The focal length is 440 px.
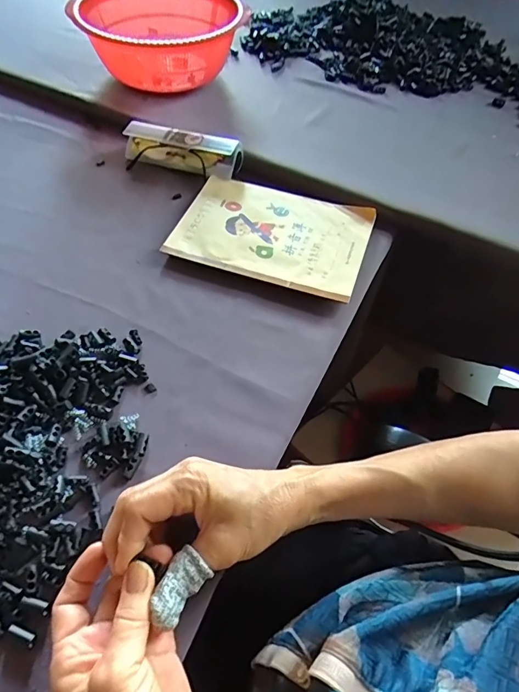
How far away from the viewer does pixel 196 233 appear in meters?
0.489

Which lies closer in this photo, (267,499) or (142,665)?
(142,665)

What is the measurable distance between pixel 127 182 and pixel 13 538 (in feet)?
1.412

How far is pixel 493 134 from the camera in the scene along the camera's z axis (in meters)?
0.630

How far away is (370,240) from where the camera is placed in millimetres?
499

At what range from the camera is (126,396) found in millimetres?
382

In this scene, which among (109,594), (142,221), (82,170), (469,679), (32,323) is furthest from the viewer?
(82,170)

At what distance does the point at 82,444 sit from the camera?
0.356m

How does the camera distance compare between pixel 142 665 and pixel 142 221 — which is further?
pixel 142 221

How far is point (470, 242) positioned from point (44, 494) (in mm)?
489

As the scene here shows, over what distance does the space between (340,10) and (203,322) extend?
753mm

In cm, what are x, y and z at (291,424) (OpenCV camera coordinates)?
(2.7, 6.6, 37.1)

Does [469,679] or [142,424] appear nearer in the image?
[469,679]

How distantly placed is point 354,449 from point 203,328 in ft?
1.440

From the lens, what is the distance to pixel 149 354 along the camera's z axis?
1.336 feet

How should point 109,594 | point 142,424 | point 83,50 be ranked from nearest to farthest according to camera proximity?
1. point 109,594
2. point 142,424
3. point 83,50

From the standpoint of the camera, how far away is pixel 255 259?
0.472 m

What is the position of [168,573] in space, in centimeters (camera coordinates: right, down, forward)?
(-5.4, 13.4, 25.7)

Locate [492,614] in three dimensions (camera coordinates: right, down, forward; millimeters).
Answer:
(149, 172, 279)

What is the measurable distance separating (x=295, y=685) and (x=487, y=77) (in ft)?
2.967

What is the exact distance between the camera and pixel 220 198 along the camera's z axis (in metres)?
0.528

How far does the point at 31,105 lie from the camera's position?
0.669 meters

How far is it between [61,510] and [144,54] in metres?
0.620
